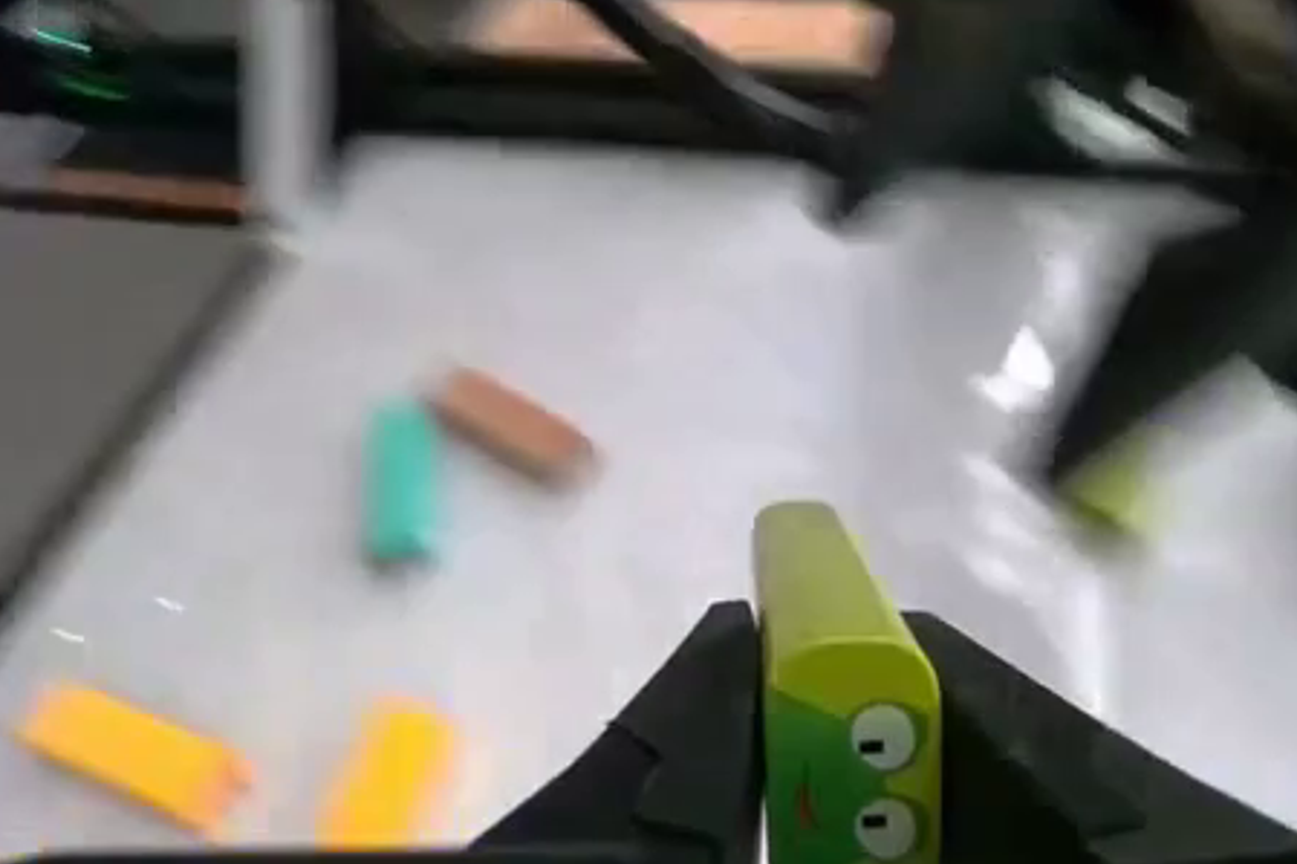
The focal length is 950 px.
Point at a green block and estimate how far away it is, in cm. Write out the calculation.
Pixel: (839, 741)
Edge pixels: (762, 712), (938, 704)
Apparent size = √((938 - 762)² + (712 - 704)²) = 176 px
True size ≈ 1.5 cm
Depth = focal length × true size / apparent size = 950 × 1.5 / 176 = 8.1 cm
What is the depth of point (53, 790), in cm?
31.9
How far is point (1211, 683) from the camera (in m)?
0.32
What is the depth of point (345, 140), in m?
0.54
